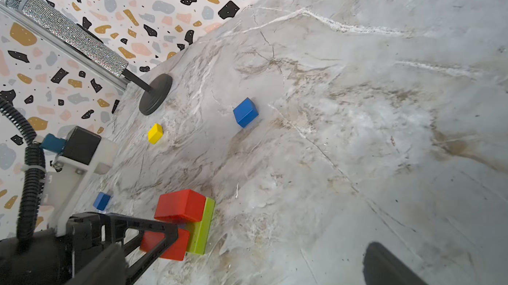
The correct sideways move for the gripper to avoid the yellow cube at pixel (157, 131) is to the right.
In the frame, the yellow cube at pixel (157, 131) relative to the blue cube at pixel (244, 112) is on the left.
